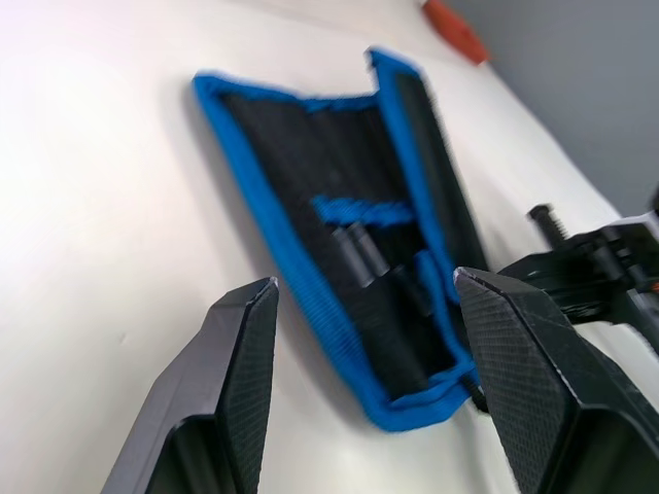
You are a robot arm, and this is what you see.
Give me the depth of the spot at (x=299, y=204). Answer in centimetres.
15.3 centimetres
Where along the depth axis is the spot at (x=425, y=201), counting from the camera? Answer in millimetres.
204 millimetres
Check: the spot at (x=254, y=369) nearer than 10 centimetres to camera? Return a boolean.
True
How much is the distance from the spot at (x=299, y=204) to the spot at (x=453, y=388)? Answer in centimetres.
9.2 centimetres
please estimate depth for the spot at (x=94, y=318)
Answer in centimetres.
10.6 centimetres
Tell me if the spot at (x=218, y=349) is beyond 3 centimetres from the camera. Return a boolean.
True
